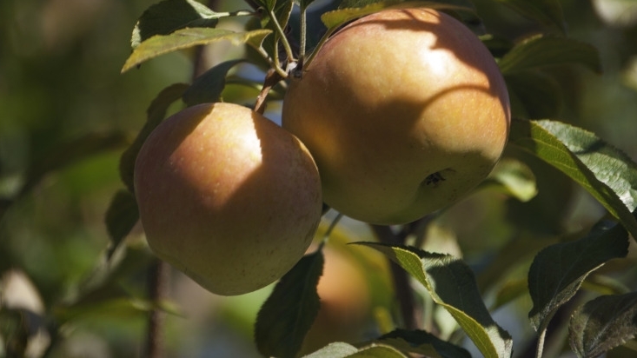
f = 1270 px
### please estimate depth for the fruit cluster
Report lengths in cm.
43.3cm

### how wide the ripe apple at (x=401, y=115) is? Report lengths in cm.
6.9cm

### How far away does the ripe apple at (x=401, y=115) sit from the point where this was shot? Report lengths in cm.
41.9cm

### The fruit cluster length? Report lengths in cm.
12.9cm

